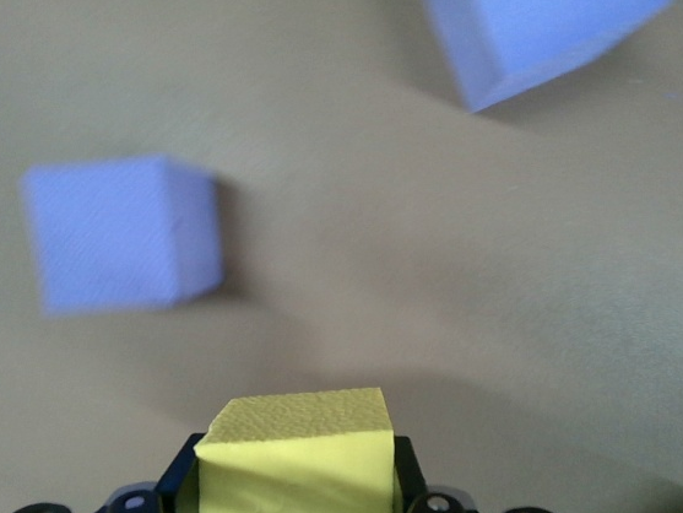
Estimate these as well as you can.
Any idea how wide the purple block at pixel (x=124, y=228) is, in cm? 8.4 cm
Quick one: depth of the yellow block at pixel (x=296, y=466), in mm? 135 mm
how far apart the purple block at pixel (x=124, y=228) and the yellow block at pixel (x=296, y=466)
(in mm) 122 mm
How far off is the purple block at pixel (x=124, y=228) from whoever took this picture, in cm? 19.5 cm
